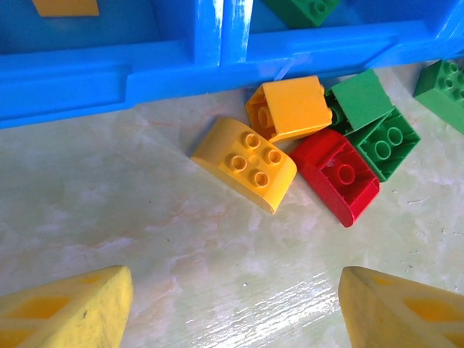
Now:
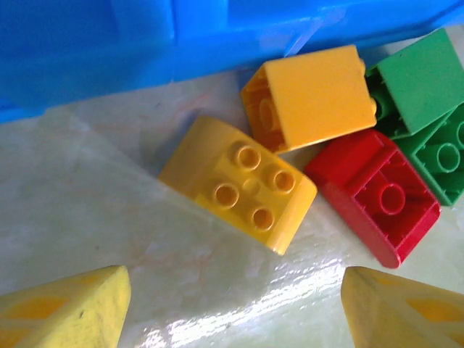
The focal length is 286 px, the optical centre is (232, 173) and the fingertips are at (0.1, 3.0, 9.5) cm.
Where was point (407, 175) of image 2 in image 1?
[355, 159]
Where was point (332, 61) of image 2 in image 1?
[303, 84]
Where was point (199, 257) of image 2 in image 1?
[217, 213]
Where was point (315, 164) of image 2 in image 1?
[296, 152]
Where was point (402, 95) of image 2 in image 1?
[348, 107]
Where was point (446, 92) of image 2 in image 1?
[376, 106]
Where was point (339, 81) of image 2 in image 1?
[308, 96]
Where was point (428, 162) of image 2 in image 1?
[369, 152]
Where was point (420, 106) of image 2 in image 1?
[360, 114]
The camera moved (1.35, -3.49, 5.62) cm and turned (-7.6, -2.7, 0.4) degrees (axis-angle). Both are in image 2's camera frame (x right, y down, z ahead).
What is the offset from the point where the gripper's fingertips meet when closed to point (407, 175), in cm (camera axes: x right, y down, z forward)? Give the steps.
Match in image 1: (355, 159)
Lens distortion: small
Corrected for the turn = (355, 159) rotated by (7.6, 2.7, -0.4) degrees = (373, 119)
Shift in y = 119 − 175 = -56 px
Pixels from centre = 119 − 173 = -54 px
Depth = (focal length × move down − pixels from centre × move ahead) ÷ shift = (286 × (-3.49) − (-54) × 5.62) ÷ (-56) = (-998.14 − (-303.48)) ÷ (-56) = -694.66 ÷ (-56) = 12.4 cm
Right of the camera = (x − centre x) × depth ÷ focal length = (407 − 232) × 12.4 ÷ 286 = 7.6 cm
Down from the camera = (y − centre y) × depth ÷ focal length = (175 − 173) × 12.4 ÷ 286 = 0.1 cm
Offset = (right, down, depth) − fingertips = (7.6, 0.1, 12.4) − (0.1, 3.0, 9.5) = (7.5, -2.9, 2.9) cm
Between the fingers? no
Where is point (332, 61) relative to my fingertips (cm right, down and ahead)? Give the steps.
Match in image 1: (303, 84)
Lens distortion: small
Corrected for the turn = (303, 84) rotated by (7.6, 2.7, -0.4) degrees = (321, 38)
Shift in y = 38 − 61 = -23 px
Pixels from centre = 38 − 173 = -135 px
Depth = (focal length × move down − pixels from centre × move ahead) ÷ shift = (286 × (-3.49) − (-135) × 5.62) ÷ (-23) = (-998.14 − (-758.7)) ÷ (-23) = -239.44 ÷ (-23) = 10.4 cm
Right of the camera = (x − centre x) × depth ÷ focal length = (332 − 232) × 10.4 ÷ 286 = 3.6 cm
Down from the camera = (y − centre y) × depth ÷ focal length = (61 − 173) × 10.4 ÷ 286 = -4.1 cm
Offset = (right, down, depth) − fingertips = (3.6, -4.1, 10.4) − (0.1, 3.0, 9.5) = (3.5, -7.1, 0.9) cm
Between the fingers? no
